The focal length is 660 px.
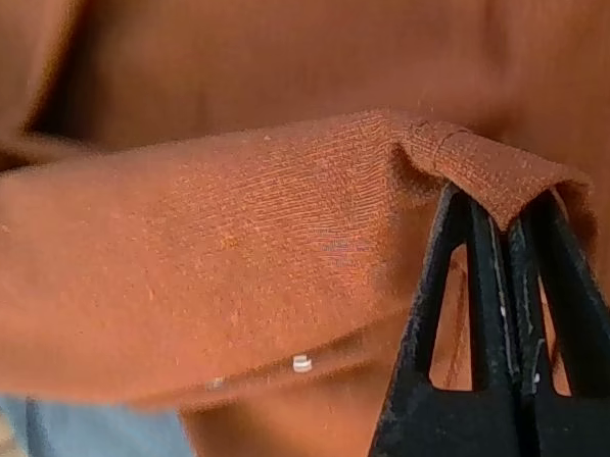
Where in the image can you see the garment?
(190, 252)

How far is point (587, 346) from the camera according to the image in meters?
0.090

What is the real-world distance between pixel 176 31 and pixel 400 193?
0.382 feet

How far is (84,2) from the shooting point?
236 millimetres

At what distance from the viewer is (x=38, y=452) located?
0.377 meters

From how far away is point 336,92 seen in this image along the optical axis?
19.2 cm

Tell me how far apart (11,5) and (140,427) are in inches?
7.17

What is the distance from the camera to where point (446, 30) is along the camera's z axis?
16.8 cm

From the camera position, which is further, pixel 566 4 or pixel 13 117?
pixel 13 117

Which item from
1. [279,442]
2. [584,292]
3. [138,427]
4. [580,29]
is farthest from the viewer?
[138,427]

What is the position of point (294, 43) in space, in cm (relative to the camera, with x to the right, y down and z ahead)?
(-0.2, -5.5, 19.9)

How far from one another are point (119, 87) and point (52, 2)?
0.034m

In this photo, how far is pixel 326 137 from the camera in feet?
0.480

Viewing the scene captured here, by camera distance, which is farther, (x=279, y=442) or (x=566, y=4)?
(x=279, y=442)

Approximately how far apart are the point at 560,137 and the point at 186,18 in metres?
0.129

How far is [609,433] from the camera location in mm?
73

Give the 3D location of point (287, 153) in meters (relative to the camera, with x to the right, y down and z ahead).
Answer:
(-0.003, -0.017, 0.153)

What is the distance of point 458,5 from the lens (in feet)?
0.541
